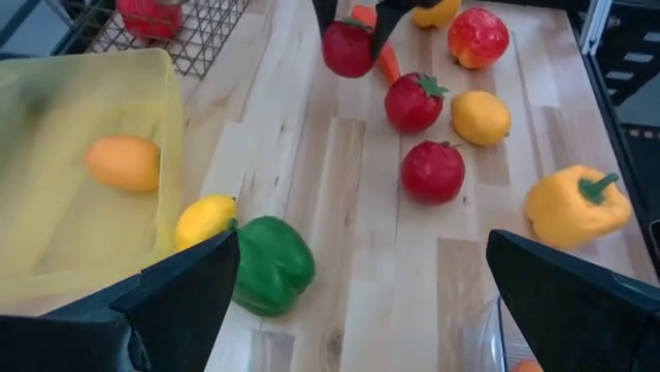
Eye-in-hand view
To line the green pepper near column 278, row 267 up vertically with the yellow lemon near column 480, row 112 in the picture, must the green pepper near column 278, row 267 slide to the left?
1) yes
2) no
2
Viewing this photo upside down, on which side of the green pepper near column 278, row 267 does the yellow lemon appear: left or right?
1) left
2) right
1
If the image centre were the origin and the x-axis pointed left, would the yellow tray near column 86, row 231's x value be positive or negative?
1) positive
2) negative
1
